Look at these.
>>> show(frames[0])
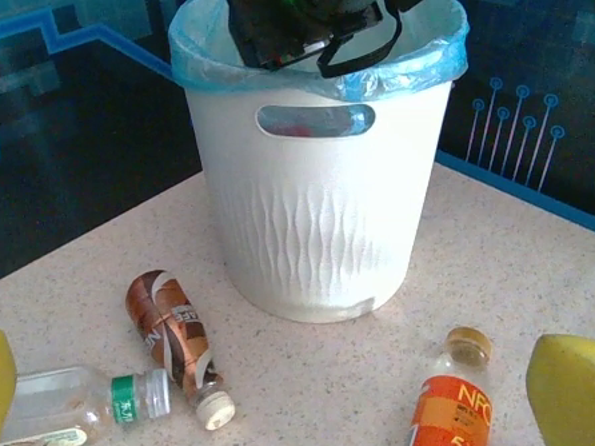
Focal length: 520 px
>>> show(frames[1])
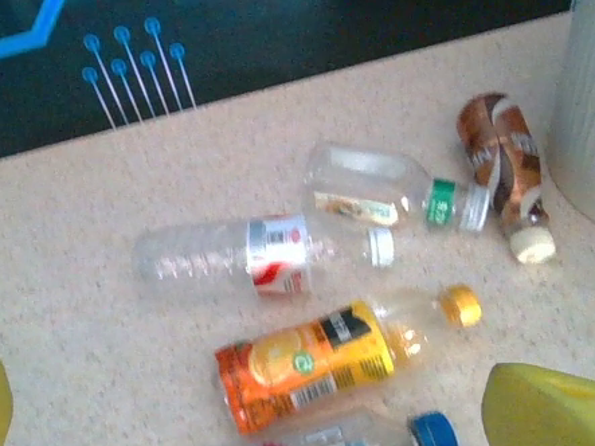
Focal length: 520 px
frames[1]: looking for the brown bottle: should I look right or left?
Right
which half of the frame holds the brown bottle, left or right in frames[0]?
Left
